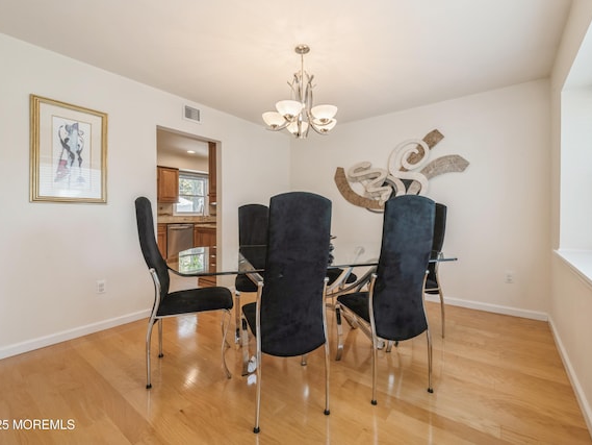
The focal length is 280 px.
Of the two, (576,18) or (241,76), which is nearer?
(576,18)

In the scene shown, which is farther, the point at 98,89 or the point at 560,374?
the point at 98,89

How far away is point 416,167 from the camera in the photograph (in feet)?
11.0

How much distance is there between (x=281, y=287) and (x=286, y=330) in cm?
24

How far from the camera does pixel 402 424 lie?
4.57 feet

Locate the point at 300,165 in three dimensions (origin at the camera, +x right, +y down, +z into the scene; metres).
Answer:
(0.08, -0.93, 4.54)

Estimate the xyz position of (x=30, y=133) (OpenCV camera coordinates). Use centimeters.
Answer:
(-207, -69, 224)

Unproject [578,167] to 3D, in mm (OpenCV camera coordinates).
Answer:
(2073, -404, 1974)

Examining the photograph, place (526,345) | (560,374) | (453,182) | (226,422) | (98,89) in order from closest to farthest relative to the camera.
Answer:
(226,422)
(560,374)
(526,345)
(98,89)
(453,182)

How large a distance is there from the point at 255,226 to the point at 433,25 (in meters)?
2.29

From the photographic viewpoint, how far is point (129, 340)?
2.39 meters

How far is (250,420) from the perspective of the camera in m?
1.44

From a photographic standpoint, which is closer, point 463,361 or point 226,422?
point 226,422

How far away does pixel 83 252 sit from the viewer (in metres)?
2.53

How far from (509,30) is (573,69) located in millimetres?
504

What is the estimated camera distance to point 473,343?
2.24m

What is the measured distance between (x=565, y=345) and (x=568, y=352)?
5.0 inches

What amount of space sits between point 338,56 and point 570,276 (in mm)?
2332

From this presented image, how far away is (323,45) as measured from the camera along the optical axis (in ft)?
7.06

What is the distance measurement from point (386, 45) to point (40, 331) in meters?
3.57

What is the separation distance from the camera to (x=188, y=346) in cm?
227

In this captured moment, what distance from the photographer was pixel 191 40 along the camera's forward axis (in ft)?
7.03

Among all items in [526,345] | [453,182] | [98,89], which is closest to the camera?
[526,345]
